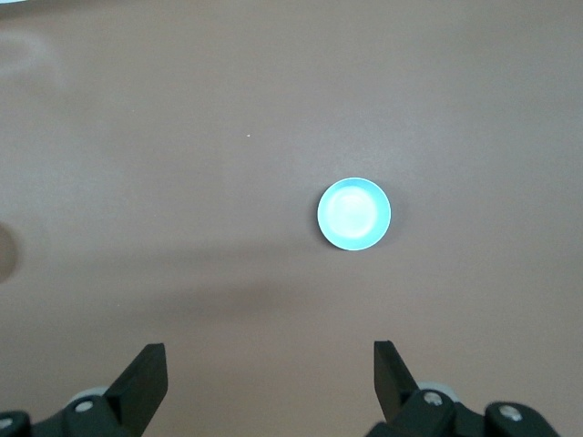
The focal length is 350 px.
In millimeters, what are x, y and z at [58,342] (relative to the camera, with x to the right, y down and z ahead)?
(-448, 234, 665)

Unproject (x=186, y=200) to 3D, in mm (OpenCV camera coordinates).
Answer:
(-194, -35, 635)

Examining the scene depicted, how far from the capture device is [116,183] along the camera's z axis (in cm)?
63.8

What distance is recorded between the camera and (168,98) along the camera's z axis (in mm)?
622

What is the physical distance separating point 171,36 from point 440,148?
1.670 feet

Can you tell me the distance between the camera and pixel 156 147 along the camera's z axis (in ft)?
2.066

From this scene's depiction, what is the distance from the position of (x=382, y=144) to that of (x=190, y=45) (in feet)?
1.238

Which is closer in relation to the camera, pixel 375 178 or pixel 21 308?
pixel 375 178

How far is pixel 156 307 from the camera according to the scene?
2.141 ft

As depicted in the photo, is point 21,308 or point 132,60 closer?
point 132,60

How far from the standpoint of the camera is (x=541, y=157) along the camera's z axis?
604 millimetres

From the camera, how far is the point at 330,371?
2.127 feet

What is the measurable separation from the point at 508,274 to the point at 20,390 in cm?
94.0

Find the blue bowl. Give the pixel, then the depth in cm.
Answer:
[354, 214], 61.9 cm

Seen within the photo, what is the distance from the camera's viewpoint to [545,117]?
599mm

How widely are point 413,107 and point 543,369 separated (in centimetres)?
52.6

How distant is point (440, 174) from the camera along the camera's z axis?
2.013 ft
